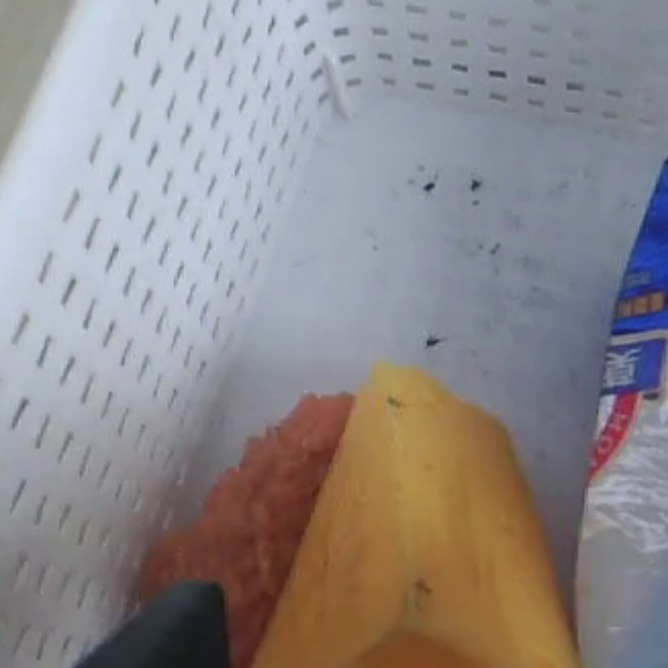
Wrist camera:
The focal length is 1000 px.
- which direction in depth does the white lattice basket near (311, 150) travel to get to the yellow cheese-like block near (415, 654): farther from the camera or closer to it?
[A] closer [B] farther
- [A] closer
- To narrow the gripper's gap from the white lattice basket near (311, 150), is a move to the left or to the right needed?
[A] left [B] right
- [A] left
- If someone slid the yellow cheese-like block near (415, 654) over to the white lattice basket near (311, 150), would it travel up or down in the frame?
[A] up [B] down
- [A] up
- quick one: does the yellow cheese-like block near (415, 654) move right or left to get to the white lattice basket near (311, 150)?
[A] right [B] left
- [B] left
